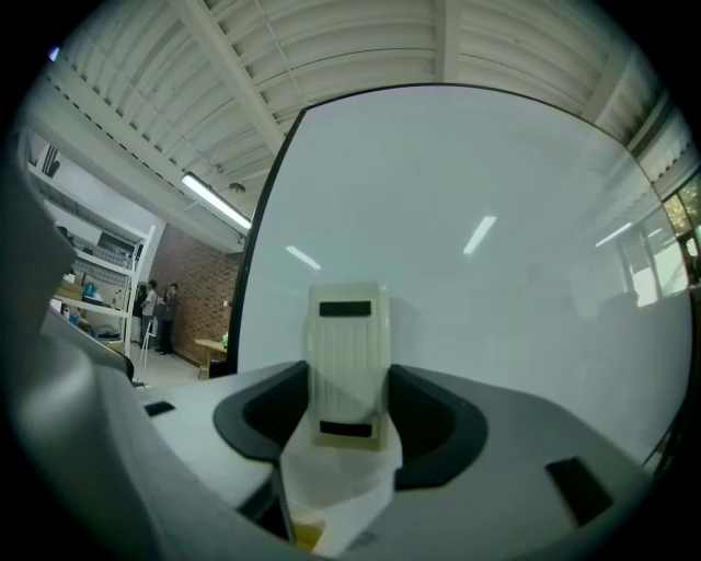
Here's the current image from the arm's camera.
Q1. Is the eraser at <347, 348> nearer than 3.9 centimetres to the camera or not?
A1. nope

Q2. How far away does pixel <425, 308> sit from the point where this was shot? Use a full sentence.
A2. Along the camera's viewing axis, pixel <425, 308> is 12.7 centimetres out.

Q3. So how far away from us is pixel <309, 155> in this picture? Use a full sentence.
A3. Pixel <309, 155> is at a depth of 22.4 centimetres.

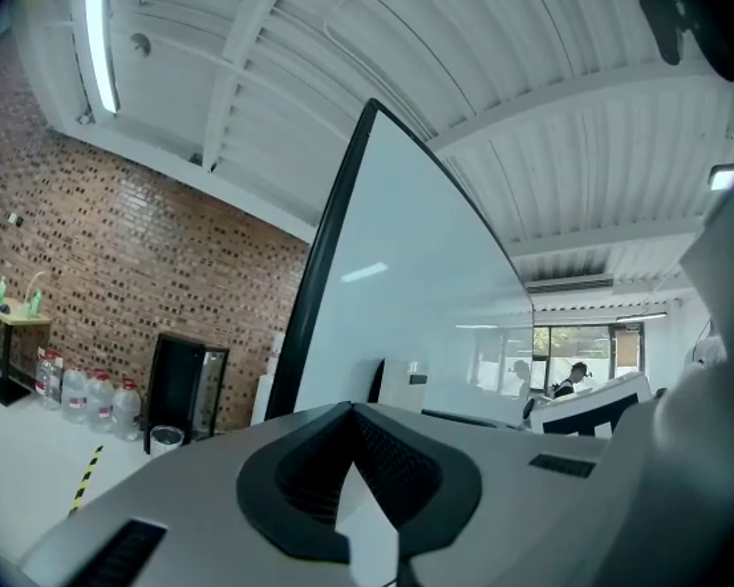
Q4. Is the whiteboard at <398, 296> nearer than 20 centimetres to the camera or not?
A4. nope

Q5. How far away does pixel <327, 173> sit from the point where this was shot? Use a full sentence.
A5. Along the camera's viewing axis, pixel <327, 173> is 190.4 centimetres out.

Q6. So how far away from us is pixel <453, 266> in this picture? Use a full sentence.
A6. Pixel <453, 266> is at a depth of 35.8 centimetres.

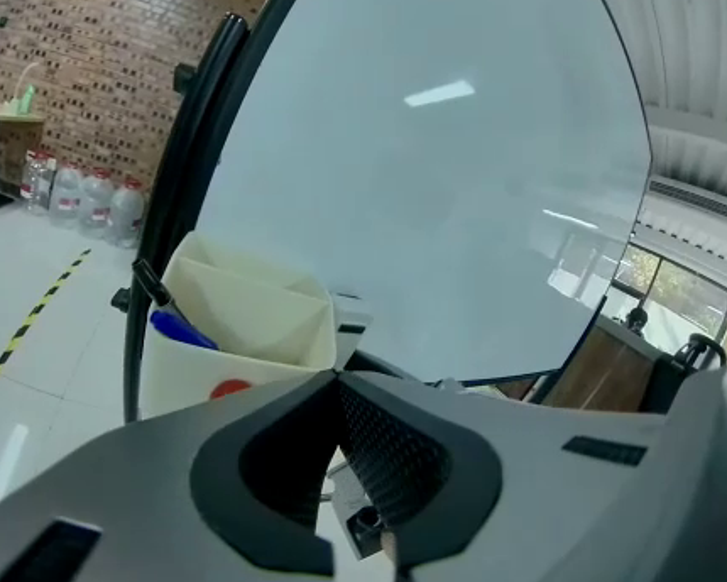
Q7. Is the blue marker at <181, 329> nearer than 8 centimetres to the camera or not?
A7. nope

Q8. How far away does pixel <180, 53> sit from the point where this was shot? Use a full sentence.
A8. Along the camera's viewing axis, pixel <180, 53> is 112.1 centimetres out.

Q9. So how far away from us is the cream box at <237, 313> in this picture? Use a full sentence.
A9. The cream box at <237, 313> is at a depth of 18.6 centimetres.

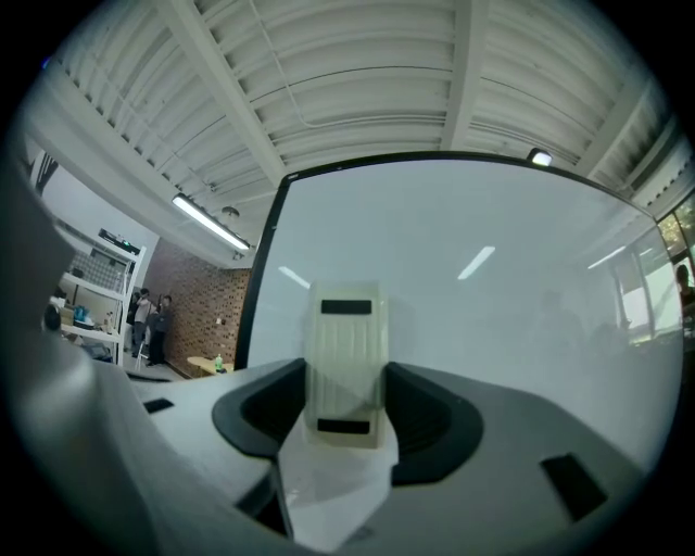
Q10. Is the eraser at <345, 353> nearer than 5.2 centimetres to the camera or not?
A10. nope

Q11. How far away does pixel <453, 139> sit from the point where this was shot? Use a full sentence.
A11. Along the camera's viewing axis, pixel <453, 139> is 86.5 centimetres out.

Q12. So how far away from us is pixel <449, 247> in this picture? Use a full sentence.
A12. Pixel <449, 247> is at a depth of 13.4 centimetres.

